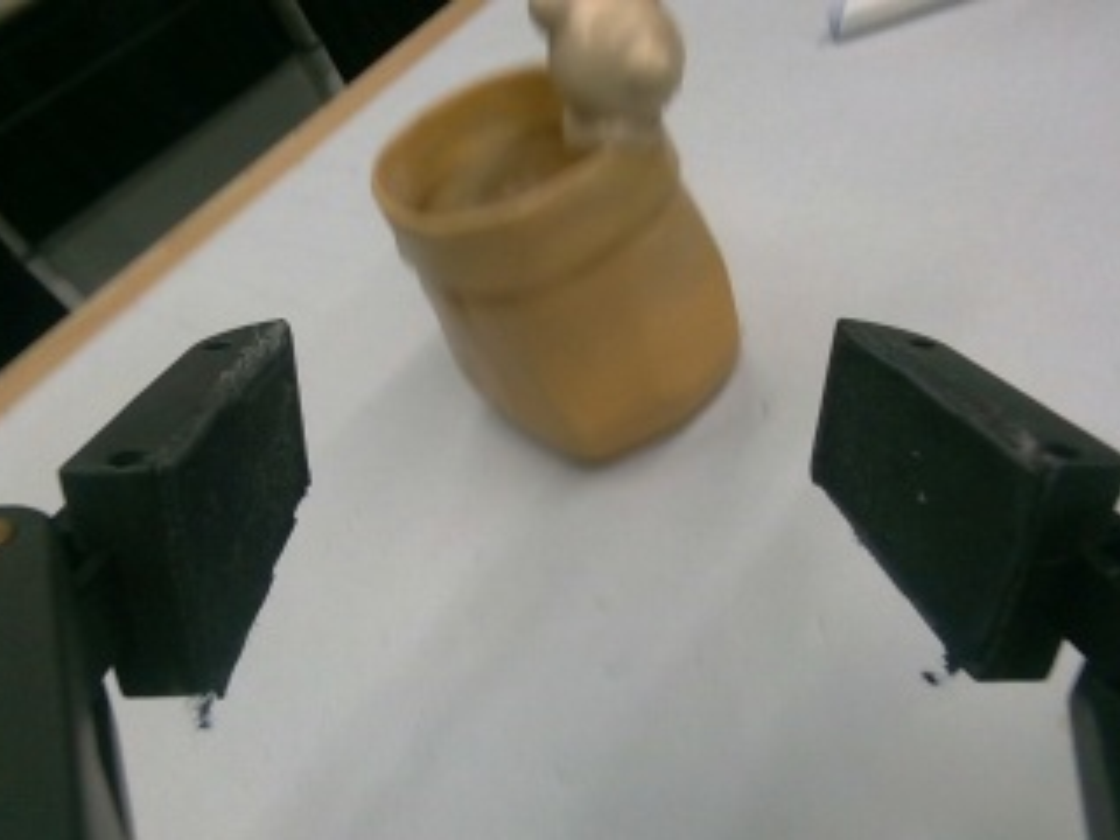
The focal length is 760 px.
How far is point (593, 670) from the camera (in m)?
0.169
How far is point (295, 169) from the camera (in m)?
0.426
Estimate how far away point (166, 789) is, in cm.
18.8
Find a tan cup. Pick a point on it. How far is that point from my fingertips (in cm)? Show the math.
Where the fingertips would meet: at (555, 387), depth ≈ 10.8 cm
Tan cup: at (554, 236), depth ≈ 15.9 cm
Forward = object depth − fingertip depth = 15.9 − 10.8 = 5.1 cm
Right of the fingertips ≈ 0.2 cm
Down from the fingertips ≈ -3.4 cm
Distance = √(forward² + right² + down²) = √(5.1² + 0.2² + (-3.4)²) = 6.1 cm
